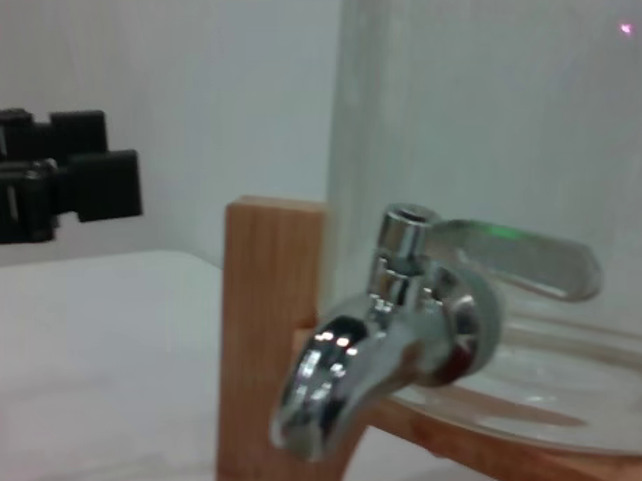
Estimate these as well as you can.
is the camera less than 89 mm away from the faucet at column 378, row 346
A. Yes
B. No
B

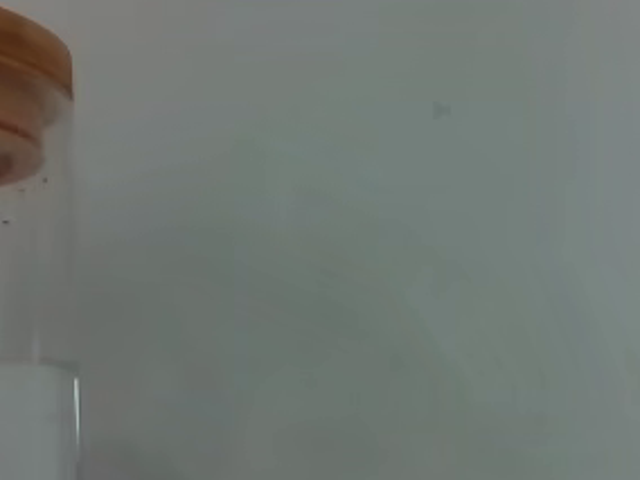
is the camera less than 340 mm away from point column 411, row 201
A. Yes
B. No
B

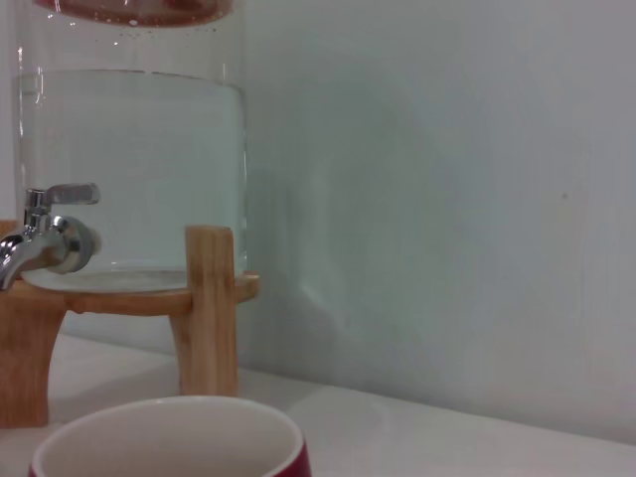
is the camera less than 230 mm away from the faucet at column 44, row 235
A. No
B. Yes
A

